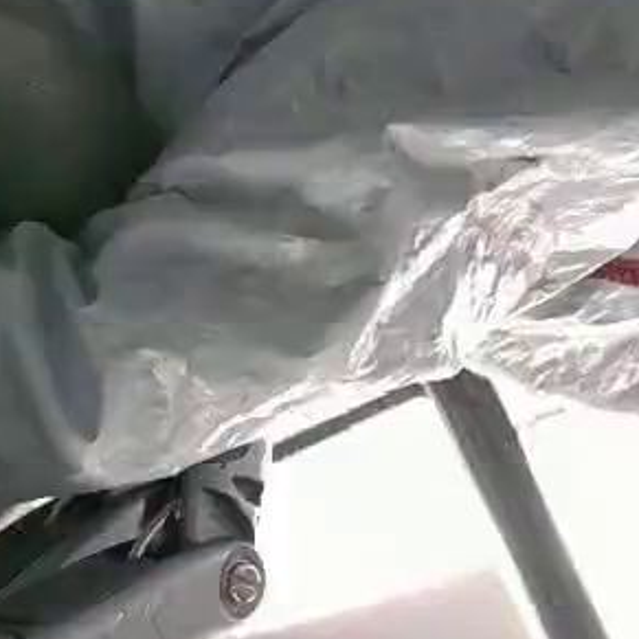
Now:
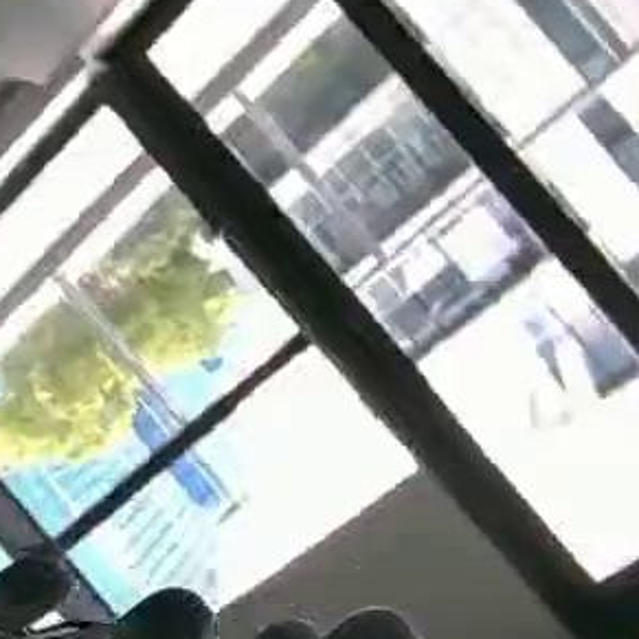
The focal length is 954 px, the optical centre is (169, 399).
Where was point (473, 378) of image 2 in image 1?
[573, 476]
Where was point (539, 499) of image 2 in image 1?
[608, 617]
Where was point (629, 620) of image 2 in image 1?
out of view
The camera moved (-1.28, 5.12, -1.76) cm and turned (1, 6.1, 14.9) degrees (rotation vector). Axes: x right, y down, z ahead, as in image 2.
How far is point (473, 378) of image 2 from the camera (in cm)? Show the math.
In image 1: (573, 476)
Lens distortion: small
Without the rotation = (573, 476) rotated by (-1, -6.1, -14.9) degrees = (467, 400)
Parallax in y = 400 - 378 = 22 px
Pixels from centre = 400 - 399 = 1 px
Depth = (focal length * move down - pixels from centre * move ahead) / parallax = (954 * 5.12 - 1 * (-1.76)) / 22 = (4884.48 - (-1.76)) / 22 = 4886.24 / 22 = 222.1 cm
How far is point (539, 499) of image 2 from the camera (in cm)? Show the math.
In image 1: (608, 617)
Lens distortion: small
Without the rotation = (608, 617) rotated by (-1, -6.1, -14.9) degrees = (533, 522)
Parallax in y = 522 - 499 = 23 px
Pixels from centre = 522 - 399 = 123 px
Depth = (focal length * move down - pixels from centre * move ahead) / parallax = (954 * 5.12 - 123 * (-1.76)) / 23 = (4884.48 - (-216.48)) / 23 = 5100.96 / 23 = 221.8 cm
